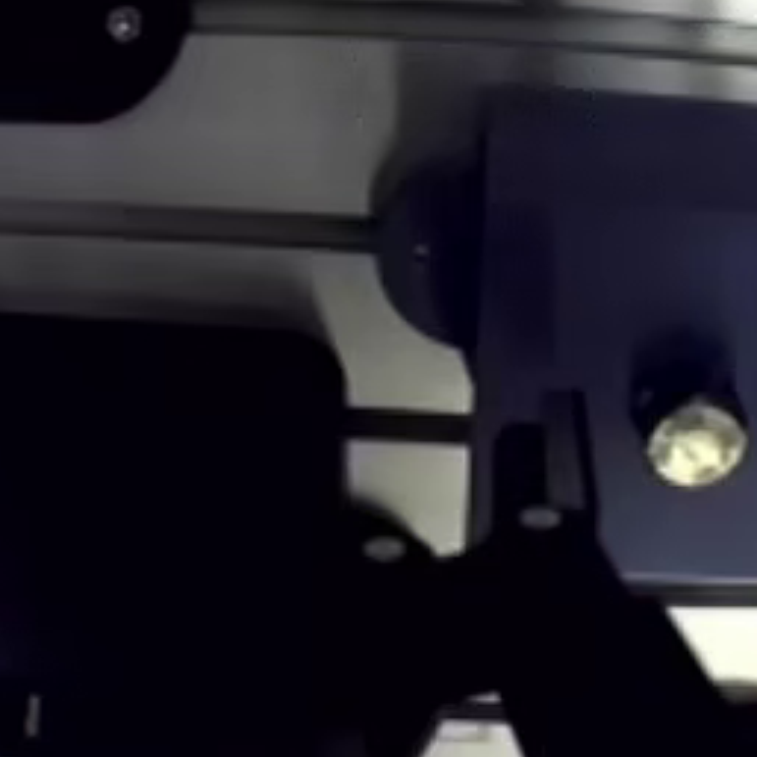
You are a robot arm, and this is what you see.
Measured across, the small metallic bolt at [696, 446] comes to 0.6 in.
